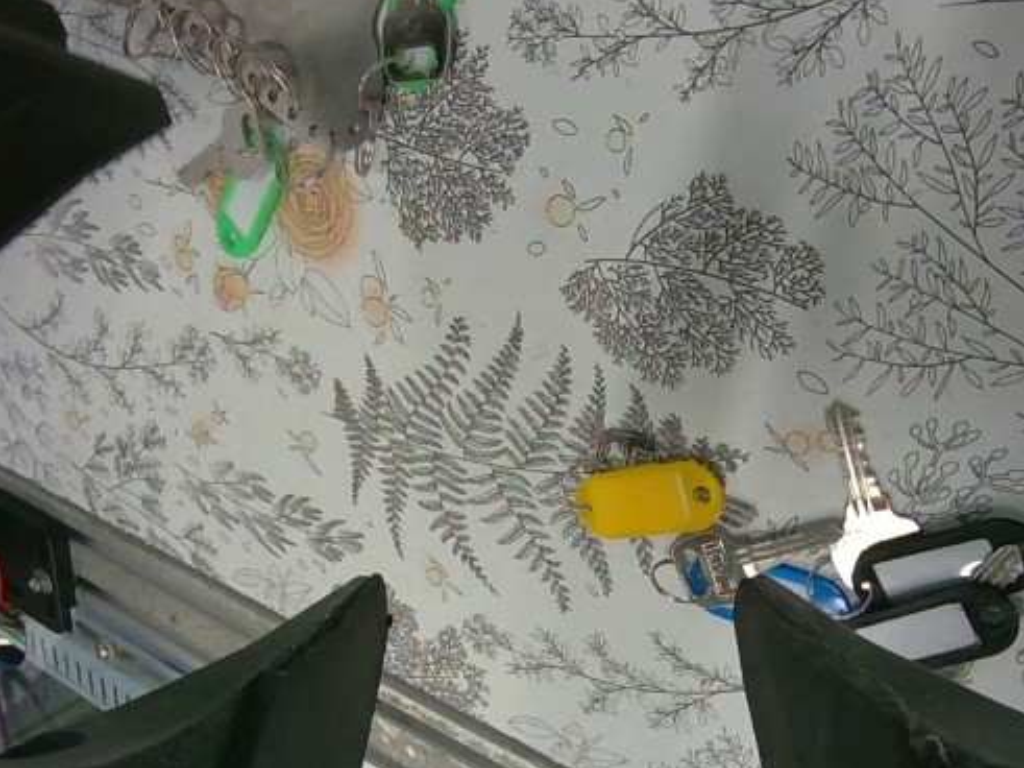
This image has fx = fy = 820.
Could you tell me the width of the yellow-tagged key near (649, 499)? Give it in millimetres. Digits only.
22
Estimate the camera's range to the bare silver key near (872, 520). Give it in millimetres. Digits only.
222
